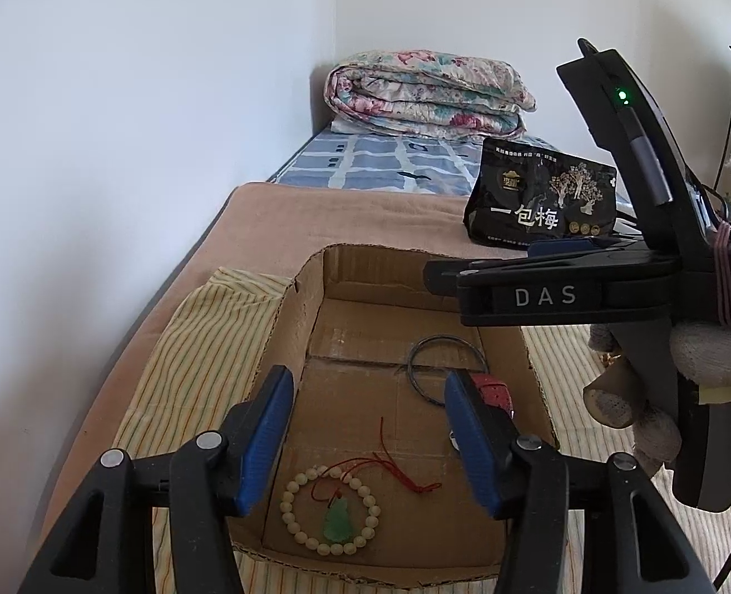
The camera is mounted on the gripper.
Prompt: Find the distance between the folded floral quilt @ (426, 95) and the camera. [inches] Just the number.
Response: 39.4

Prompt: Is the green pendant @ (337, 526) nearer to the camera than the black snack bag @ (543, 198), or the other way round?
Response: green pendant

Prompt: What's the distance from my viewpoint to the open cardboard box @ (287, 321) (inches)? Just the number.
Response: 9.9

